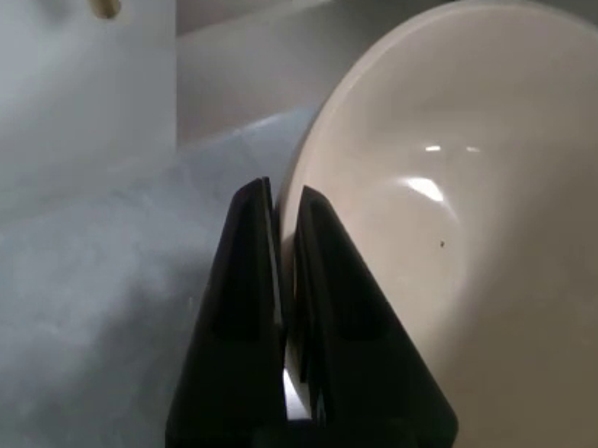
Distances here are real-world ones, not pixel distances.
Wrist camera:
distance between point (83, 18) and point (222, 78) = 16.4in
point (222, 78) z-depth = 24.8in
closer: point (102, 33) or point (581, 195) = Point (581, 195)
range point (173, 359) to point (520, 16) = 26.3in
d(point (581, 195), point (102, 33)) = 9.3in
